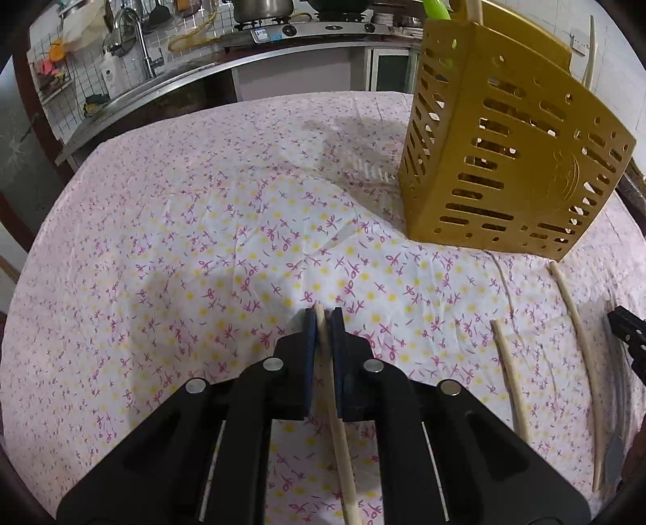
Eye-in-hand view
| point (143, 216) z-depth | 16.5 cm |
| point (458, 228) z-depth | 13.7 cm |
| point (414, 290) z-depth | 13.0 cm |
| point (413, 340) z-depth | 11.6 cm |
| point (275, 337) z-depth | 11.7 cm |
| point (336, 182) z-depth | 17.7 cm |
